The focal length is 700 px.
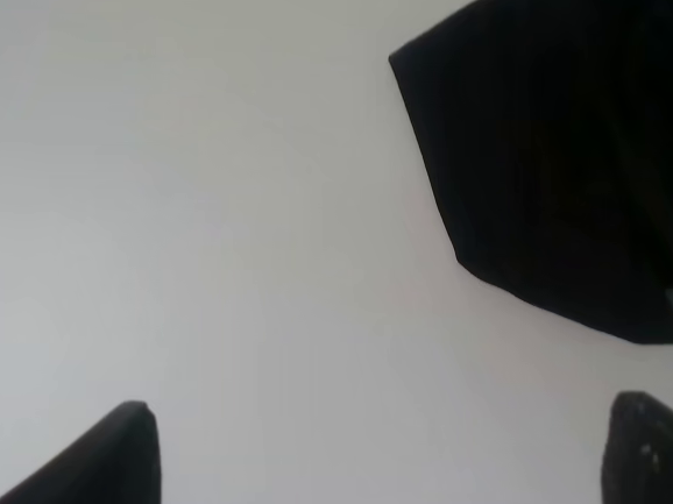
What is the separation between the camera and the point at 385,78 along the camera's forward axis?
29.9 centimetres

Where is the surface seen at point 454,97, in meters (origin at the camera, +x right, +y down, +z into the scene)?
(0.050, -0.065, 0.297)

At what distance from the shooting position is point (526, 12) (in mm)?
297

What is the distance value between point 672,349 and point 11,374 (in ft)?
0.92

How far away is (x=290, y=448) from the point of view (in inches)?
11.74

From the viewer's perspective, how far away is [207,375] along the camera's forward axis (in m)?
0.30

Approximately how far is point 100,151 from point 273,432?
0.14 m

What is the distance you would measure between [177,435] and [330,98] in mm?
155

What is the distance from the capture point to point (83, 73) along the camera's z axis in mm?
294

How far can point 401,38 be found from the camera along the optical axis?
299 mm

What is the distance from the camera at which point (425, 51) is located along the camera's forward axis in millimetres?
298

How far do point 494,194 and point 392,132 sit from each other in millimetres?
51

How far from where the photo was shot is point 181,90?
296mm

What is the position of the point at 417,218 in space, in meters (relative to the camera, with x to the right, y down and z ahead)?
(0.034, -0.014, 0.300)

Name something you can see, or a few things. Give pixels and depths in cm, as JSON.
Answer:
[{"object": "clothes", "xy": [568, 158], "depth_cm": 29.7}]
